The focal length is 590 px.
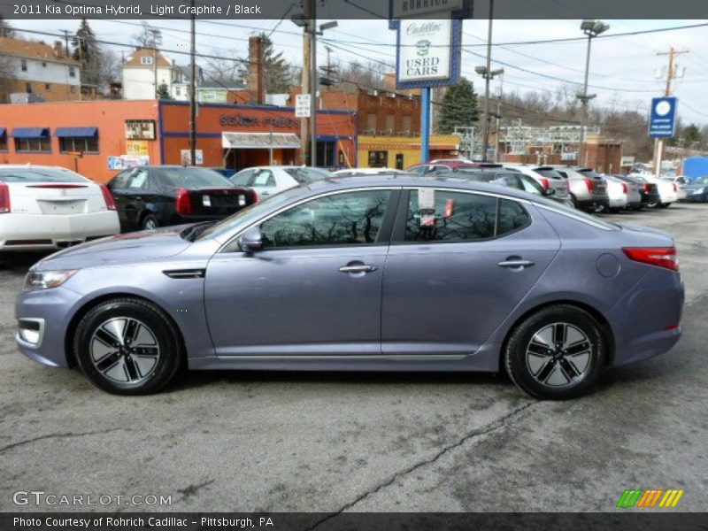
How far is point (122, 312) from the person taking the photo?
13.1 feet

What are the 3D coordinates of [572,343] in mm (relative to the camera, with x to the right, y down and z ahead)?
(1487, 534, 4043)

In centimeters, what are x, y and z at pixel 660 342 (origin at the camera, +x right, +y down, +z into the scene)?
(216, 54, 418)

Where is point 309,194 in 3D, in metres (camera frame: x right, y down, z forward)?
(-0.32, -0.50, 4.19)

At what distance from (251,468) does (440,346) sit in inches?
60.5

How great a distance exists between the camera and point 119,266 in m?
4.01

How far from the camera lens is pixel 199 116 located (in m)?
34.3

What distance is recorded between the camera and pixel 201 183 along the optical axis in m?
10.5

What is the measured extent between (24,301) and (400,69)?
21154 millimetres

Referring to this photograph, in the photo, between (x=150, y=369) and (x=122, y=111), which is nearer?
(x=150, y=369)

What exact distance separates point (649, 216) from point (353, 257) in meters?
19.8

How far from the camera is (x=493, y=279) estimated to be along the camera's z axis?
399cm

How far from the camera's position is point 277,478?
10.2ft

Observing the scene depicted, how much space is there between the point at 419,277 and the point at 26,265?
7133 mm

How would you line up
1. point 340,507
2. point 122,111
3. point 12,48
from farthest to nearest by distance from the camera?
point 12,48 → point 122,111 → point 340,507

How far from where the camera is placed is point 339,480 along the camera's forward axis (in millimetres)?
3086

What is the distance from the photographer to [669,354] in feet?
17.2

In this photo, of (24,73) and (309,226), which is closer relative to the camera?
(309,226)

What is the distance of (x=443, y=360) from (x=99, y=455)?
2.23 m

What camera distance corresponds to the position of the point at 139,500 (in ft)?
9.50

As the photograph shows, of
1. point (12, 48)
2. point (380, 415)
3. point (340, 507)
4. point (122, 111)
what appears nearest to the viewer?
point (340, 507)

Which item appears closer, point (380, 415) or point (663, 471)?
point (663, 471)

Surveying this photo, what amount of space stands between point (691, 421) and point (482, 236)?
1.81m
